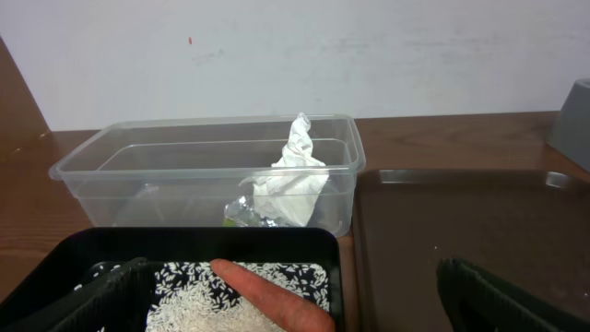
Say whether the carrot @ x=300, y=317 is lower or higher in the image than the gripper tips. The carrot @ x=300, y=317 is lower in the image.
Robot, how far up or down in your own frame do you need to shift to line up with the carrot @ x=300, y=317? Looking through the wrist camera, the vertical separation between the gripper's forward line and the carrot is 13.2 centimeters down.
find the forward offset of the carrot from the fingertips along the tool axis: For the fingertips to be even with the carrot, the arm must advance 8.3 centimeters.
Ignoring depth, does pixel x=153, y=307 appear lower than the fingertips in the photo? Yes.
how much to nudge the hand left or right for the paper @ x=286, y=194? To line the gripper up with the paper, it needs to move 1.1 centimeters to the left.
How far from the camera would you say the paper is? From the viewpoint of this photo, the paper is 29.9 centimeters away.
